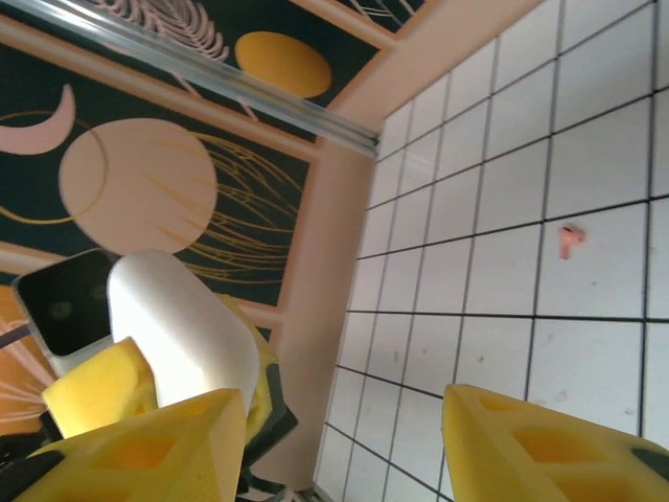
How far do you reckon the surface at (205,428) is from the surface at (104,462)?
16 mm
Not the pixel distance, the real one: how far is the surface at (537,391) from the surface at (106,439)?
398 mm
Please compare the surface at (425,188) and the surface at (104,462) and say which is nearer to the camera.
the surface at (104,462)
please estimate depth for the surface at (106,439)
68 mm
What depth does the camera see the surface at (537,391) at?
380 mm
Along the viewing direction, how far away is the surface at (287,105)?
839 mm
